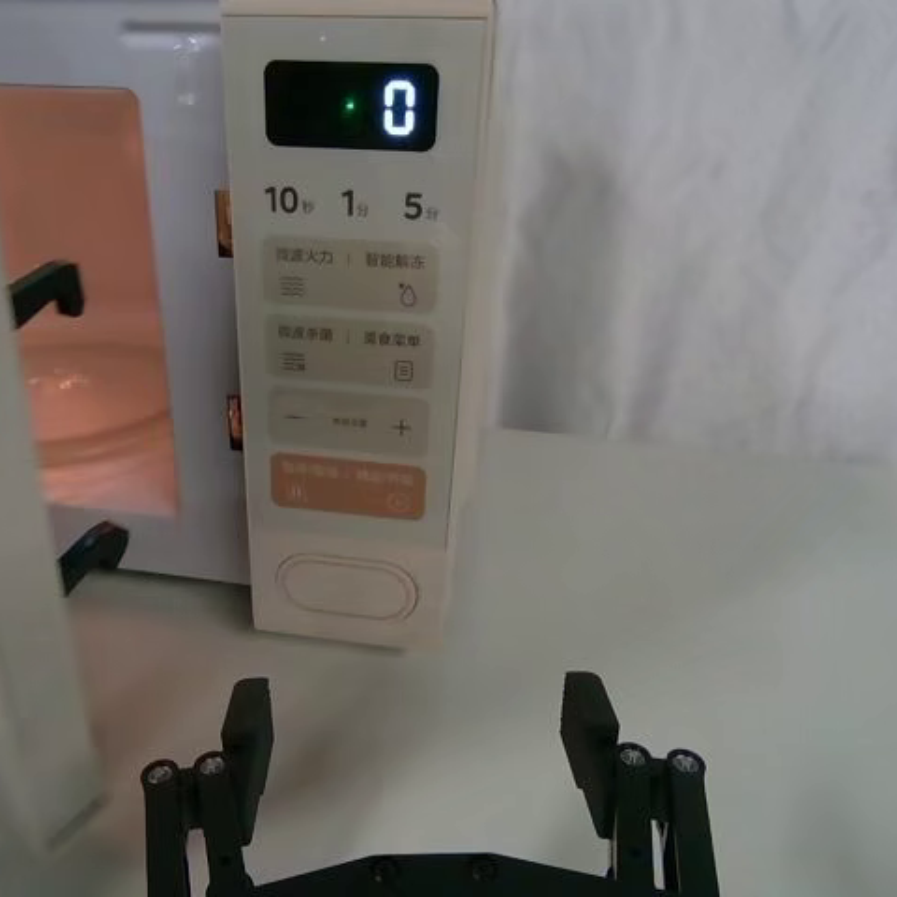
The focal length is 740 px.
the orange key @ 350,486 estimated length - 58 mm.
the wide cream button @ 342,585 depth from viewpoint - 296 mm.
farther one between the display @ 352,105 and the orange key @ 350,486 - The orange key.
